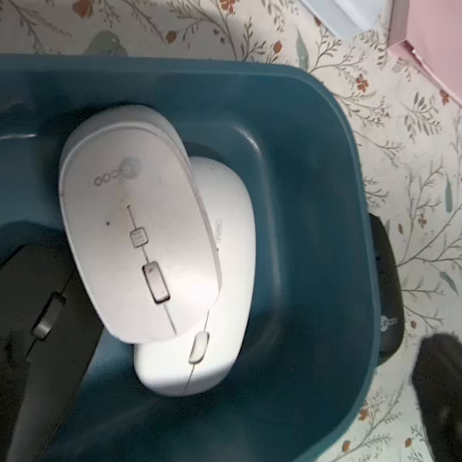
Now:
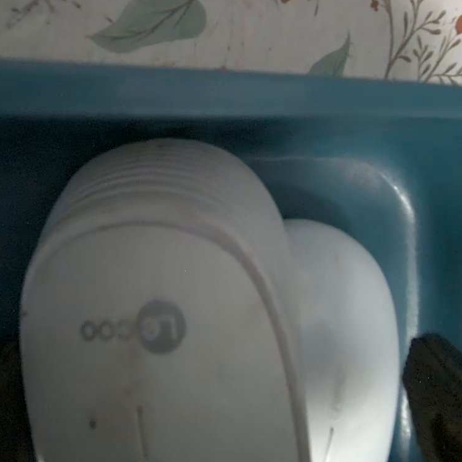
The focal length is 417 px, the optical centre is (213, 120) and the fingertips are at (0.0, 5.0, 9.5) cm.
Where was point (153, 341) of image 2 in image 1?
[128, 174]
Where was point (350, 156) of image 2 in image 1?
[221, 121]
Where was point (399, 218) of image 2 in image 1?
[254, 156]
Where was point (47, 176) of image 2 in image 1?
[58, 137]
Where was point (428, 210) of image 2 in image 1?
[267, 147]
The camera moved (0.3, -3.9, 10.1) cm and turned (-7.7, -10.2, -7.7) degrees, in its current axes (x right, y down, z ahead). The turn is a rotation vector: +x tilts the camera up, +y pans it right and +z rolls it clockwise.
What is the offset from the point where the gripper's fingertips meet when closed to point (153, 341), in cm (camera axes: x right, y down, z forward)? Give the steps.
Match in image 1: (128, 174)
Lens distortion: small
With the camera's turn undone = (128, 174) rotated by (7.7, 10.2, 7.7) degrees = (201, 111)
Disparity in y = 111 − 341 = -230 px
Pixels from centre = 111 − 120 = -9 px
Depth = (focal length × move down − pixels from centre × move ahead) ÷ disparity = (417 × (-3.9) − (-9) × 10.1) ÷ (-230) = (-1626.3 − (-90.9)) ÷ (-230) = -1535.4 ÷ (-230) = 6.7 cm
Right of the camera ≈ -1.0 cm
Down from the camera ≈ 3.3 cm
Offset = (right, down, depth) − fingertips = (-1.0, 3.3, 6.7) − (0.0, 5.0, 9.5) = (-1.0, -1.7, -2.8) cm
If I closed now, would that point be between the fingertips? no
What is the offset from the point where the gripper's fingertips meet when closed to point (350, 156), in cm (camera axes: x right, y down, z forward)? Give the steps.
Match in image 1: (221, 121)
Lens distortion: small
With the camera's turn undone = (221, 121) rotated by (7.7, 10.2, 7.7) degrees = (300, 70)
Disparity in y = 70 − 156 = -86 px
Pixels from centre = 70 − 120 = -50 px
Depth = (focal length × move down − pixels from centre × move ahead) ÷ disparity = (417 × (-3.9) − (-50) × 10.1) ÷ (-86) = (-1626.3 − (-505)) ÷ (-86) = -1121.3 ÷ (-86) = 13.0 cm
Right of the camera = (x − centre x) × depth ÷ focal length = (350 − 213) × 13.0 ÷ 417 = 4.3 cm
Down from the camera = (y − centre y) × depth ÷ focal length = (156 − 120) × 13.0 ÷ 417 = 1.1 cm
Offset = (right, down, depth) − fingertips = (4.3, 1.1, 13.0) − (0.0, 5.0, 9.5) = (4.3, -3.9, 3.5) cm
If I closed now, would that point be between the fingertips? no
